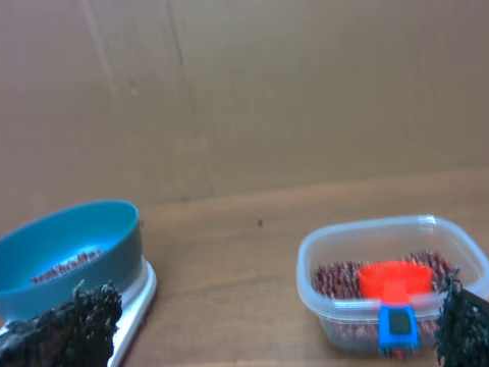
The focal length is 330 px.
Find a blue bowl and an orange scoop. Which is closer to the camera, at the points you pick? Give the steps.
Blue bowl: pixel (95, 225), depth: about 43.3 cm
Orange scoop: pixel (402, 271), depth: about 31.6 cm
Compare the depths: 31.6 < 43.3
Closer: orange scoop
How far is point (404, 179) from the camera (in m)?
0.592
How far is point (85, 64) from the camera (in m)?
0.563
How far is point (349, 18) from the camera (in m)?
0.516
